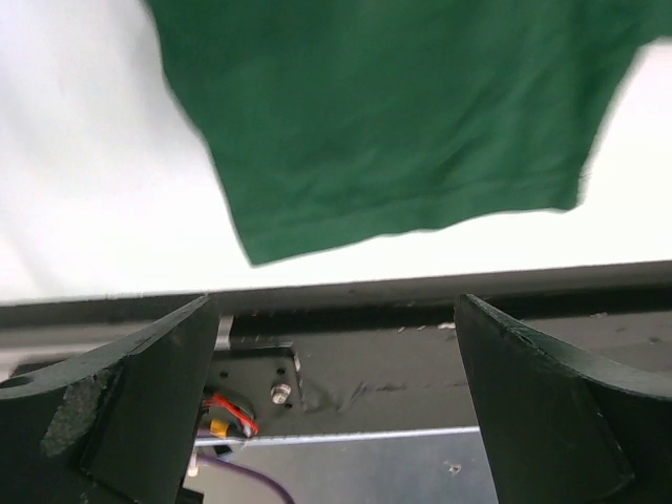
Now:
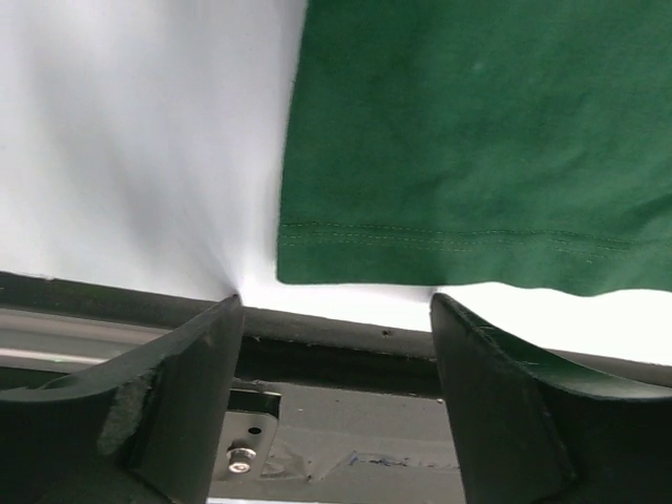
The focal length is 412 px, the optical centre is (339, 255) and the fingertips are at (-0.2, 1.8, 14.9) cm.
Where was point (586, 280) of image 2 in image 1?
[433, 220]
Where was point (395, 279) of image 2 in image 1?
[314, 248]
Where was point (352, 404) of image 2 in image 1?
[341, 344]
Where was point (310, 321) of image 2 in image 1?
[285, 292]
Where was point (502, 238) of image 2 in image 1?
[364, 209]
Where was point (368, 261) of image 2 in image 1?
[294, 242]
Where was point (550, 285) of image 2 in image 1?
[413, 228]
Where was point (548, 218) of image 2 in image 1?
[387, 190]
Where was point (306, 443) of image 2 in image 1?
[324, 380]
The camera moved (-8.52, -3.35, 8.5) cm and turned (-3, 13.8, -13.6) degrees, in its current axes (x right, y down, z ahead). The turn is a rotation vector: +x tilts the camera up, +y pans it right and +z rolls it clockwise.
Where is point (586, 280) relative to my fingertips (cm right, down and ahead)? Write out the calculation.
Match in image 1: (433, 220)
Lens distortion: small
With the camera's turn undone = (433, 220) rotated by (3, -13.8, 13.6) degrees = (341, 211)
Parallax in x = 341 − 586 = -245 px
Pixels from centre = 341 − 339 = 2 px
Depth = (focal length × move right − pixels from centre × move ahead) / parallax = (412 × (-8.52) − 2 × 8.5) / (-245) = (-3510.24 − 17) / (-245) = -3527.24 / (-245) = 14.4 cm
Right of the camera = (x − centre x) × depth / focal length = (586 − 339) × 14.4 / 412 = 8.6 cm
Down from the camera = (y − centre y) × depth / focal length = (280 − 255) × 14.4 / 412 = 0.9 cm
From the fingertips = (right, down, depth) − fingertips = (8.6, 0.9, 14.4) − (-0.2, 1.8, 14.9) = (8.8, -0.9, -0.5) cm
Between the fingers? no
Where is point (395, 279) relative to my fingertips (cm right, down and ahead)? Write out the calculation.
Match in image 1: (314, 248)
Lens distortion: small
With the camera's turn undone = (314, 248) rotated by (3, -13.8, 13.6) degrees = (217, 208)
Parallax in x = 217 − 395 = -178 px
Pixels from centre = 217 − 339 = -122 px
Depth = (focal length × move right − pixels from centre × move ahead) / parallax = (412 × (-8.52) − (-122) × 8.5) / (-178) = (-3510.24 − (-1037)) / (-178) = -2473.24 / (-178) = 13.9 cm
Right of the camera = (x − centre x) × depth / focal length = (395 − 339) × 13.9 / 412 = 1.9 cm
Down from the camera = (y − centre y) × depth / focal length = (279 − 255) × 13.9 / 412 = 0.8 cm
From the fingertips = (right, down, depth) − fingertips = (1.9, 0.8, 13.9) − (-0.2, 1.8, 14.9) = (2.1, -1.0, -1.0) cm
Between the fingers? maybe
